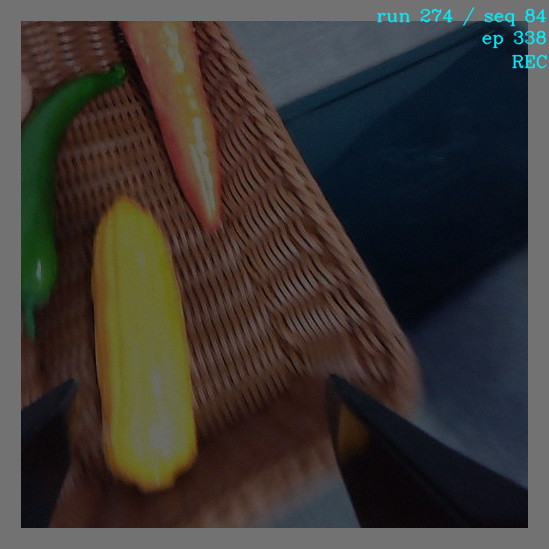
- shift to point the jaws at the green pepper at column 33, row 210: Left: 91 mm; up: 14 mm
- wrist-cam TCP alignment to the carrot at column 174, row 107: Left: 18 mm; up: 65 mm
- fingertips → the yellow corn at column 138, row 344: 106 mm
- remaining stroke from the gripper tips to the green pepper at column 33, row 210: 144 mm
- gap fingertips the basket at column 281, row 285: 158 mm
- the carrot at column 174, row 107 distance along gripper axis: 181 mm
